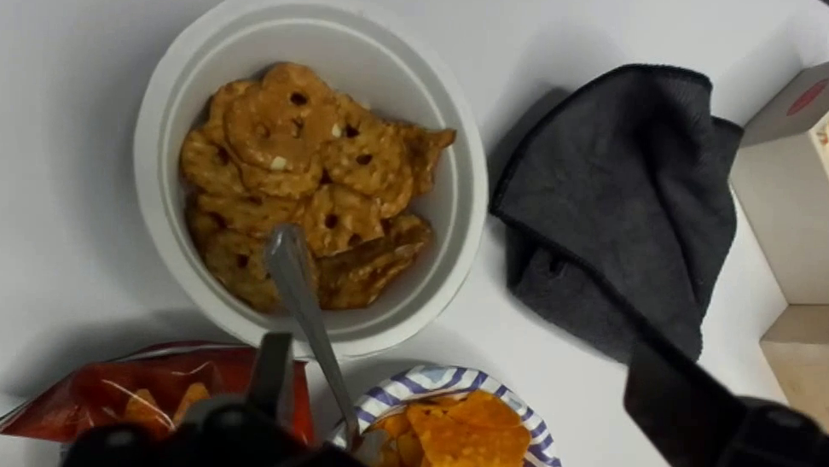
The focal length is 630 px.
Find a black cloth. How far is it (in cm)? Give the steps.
Position in the image: (611, 200)
Endpoints: (578, 336), (656, 66)
Size in the image = sqrt((656 - 578)^2 + (336 - 66)^2) = 281 px
Actual size: about 15.0 cm
Distance from the camera = focal length * actual size / size in the image = 630 * 15.0 / 281 = 33.6 cm
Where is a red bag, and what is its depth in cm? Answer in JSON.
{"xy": [133, 388], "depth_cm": 23.7}
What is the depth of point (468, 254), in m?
0.279
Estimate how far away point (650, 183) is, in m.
0.372
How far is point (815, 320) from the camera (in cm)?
43.8
